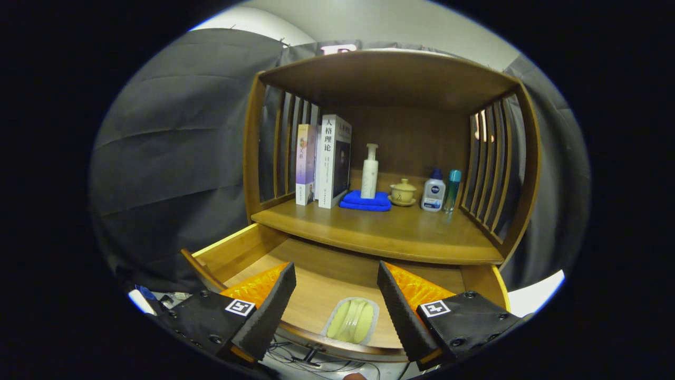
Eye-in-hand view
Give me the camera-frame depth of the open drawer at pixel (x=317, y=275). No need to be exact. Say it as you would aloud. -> Thirty-one centimetres
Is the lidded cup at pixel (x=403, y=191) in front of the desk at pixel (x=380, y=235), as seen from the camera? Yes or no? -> No
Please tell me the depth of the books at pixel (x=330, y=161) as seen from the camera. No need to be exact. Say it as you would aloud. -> Forty-one centimetres
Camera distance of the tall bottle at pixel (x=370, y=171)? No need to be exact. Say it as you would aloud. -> Forty-seven centimetres
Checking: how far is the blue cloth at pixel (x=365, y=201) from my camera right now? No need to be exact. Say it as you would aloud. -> Forty-four centimetres
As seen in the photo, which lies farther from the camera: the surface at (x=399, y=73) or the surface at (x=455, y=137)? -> The surface at (x=455, y=137)
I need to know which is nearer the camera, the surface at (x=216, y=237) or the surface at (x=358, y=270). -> The surface at (x=358, y=270)
